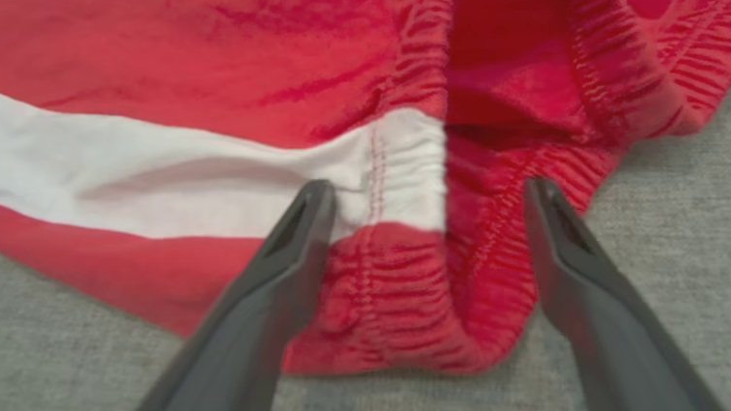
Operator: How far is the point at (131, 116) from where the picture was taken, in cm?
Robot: about 14.6 centimeters
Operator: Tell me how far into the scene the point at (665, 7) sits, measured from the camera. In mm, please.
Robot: about 124 millimeters
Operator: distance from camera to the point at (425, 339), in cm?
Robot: about 8.6 centimeters
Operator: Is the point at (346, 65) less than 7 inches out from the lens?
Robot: yes
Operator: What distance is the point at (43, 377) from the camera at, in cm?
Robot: about 12.8 centimeters
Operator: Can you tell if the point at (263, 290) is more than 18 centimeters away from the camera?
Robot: no
